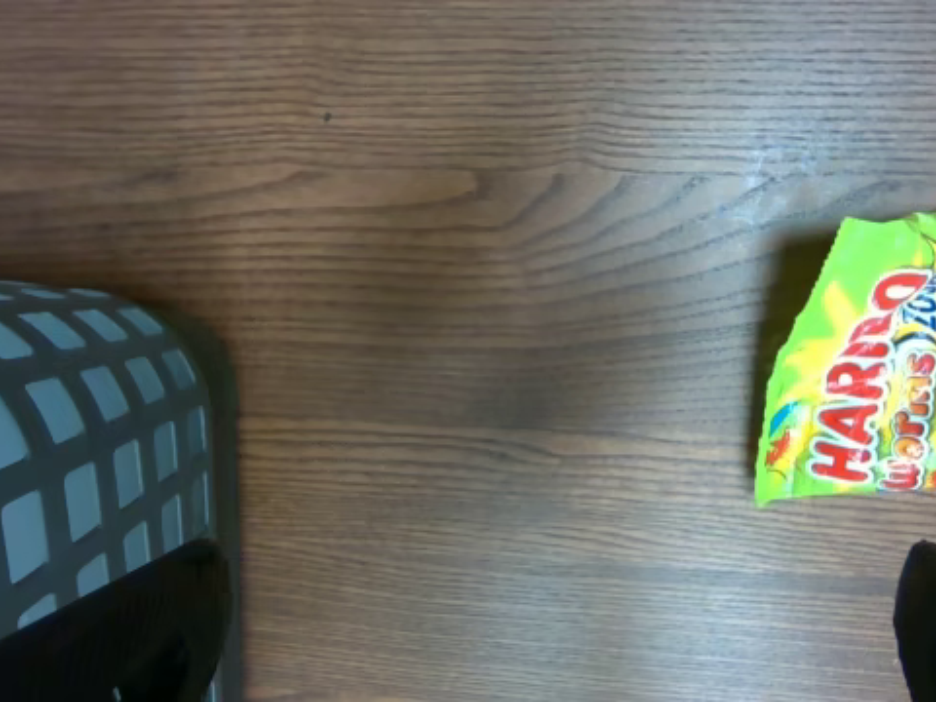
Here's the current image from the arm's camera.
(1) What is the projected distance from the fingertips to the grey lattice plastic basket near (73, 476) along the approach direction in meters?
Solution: approximately 0.088 m
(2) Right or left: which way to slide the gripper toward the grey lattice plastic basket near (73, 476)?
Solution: left
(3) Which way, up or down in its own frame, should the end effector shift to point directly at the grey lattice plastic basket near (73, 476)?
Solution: down
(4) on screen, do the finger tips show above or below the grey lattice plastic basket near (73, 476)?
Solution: below
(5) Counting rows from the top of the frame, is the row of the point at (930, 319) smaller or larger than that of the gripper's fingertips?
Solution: smaller
